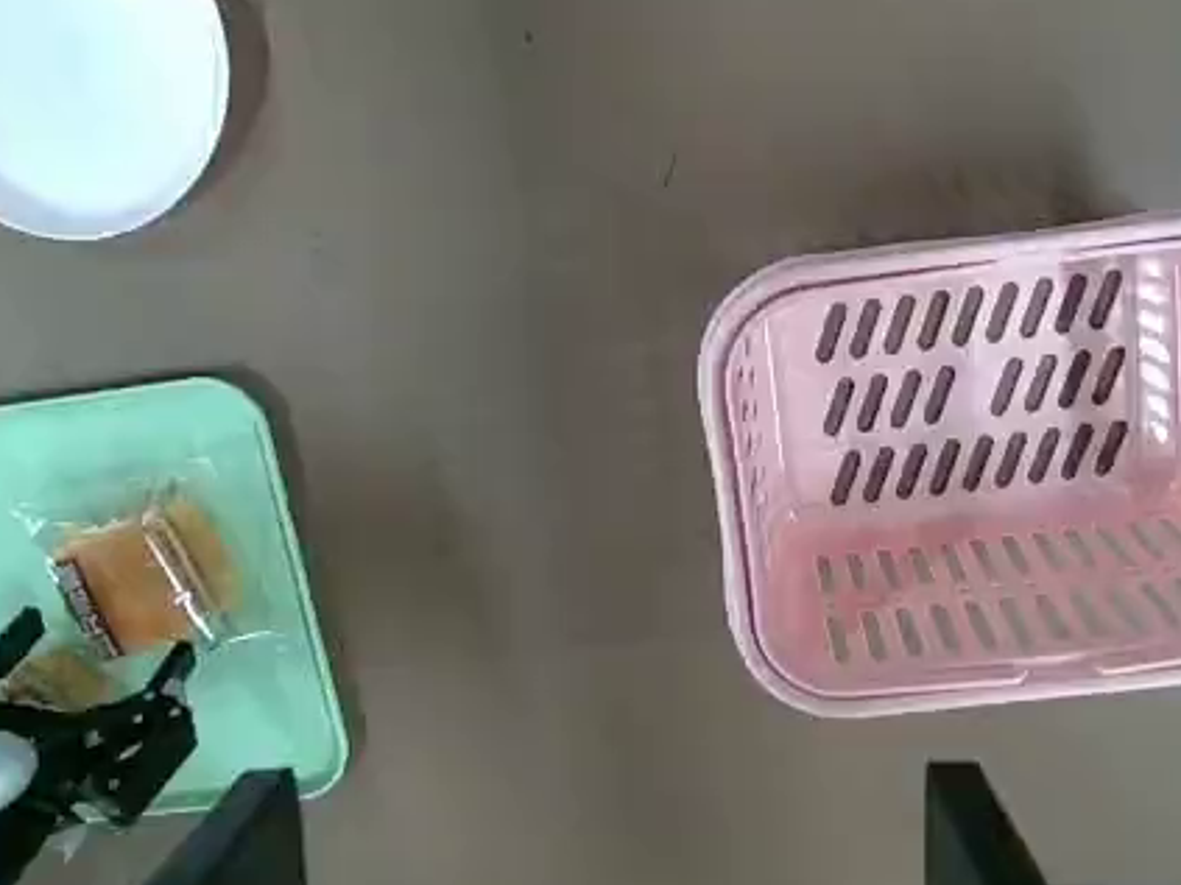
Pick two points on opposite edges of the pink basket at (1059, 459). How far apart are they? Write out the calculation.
True size ≈ 19.6 cm
Edges: (1037, 234), (1085, 692)
Size in the image = sqrt((1085 - 1037)^2 + (692 - 234)^2) = 461 px
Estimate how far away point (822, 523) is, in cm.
59.9
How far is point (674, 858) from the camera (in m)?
0.663
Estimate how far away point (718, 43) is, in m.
0.549
